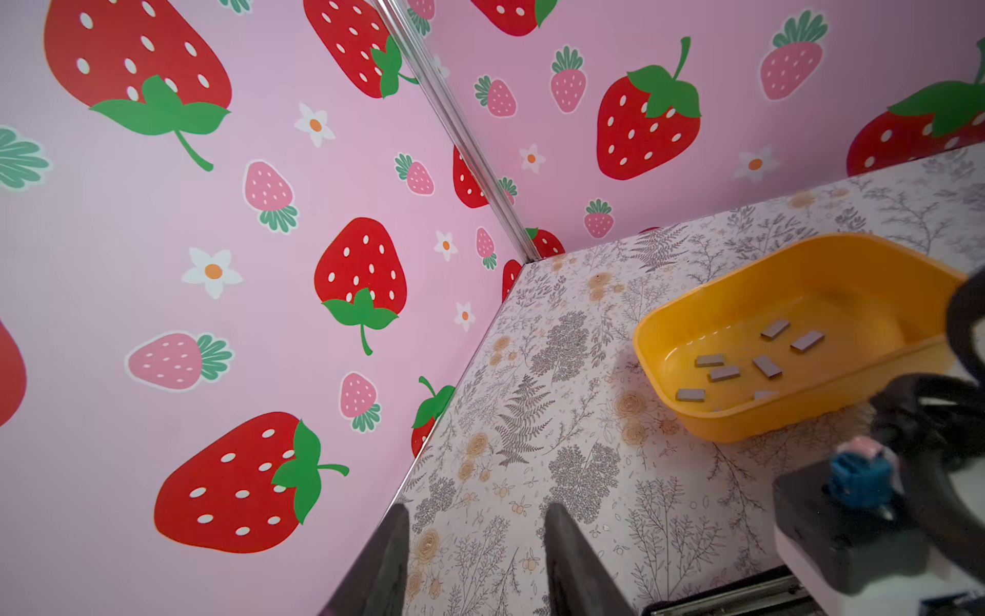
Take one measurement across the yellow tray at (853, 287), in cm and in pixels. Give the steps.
Physical size ~ 17.5 cm
Edge pixels: (777, 251), (834, 410)
Size in the image = sqrt((834 - 777)**2 + (410 - 251)**2) = 169 px
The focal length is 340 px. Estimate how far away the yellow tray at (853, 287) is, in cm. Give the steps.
Depth = focal length * physical size / size in the image = 340 * 17.5 / 169 = 35.2 cm
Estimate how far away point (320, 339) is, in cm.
54.8
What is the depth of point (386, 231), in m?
0.649
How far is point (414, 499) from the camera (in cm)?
55.1
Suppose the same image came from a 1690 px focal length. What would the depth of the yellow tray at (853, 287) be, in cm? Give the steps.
Depth = focal length * physical size / size in the image = 1690 * 17.5 / 169 = 175.0 cm
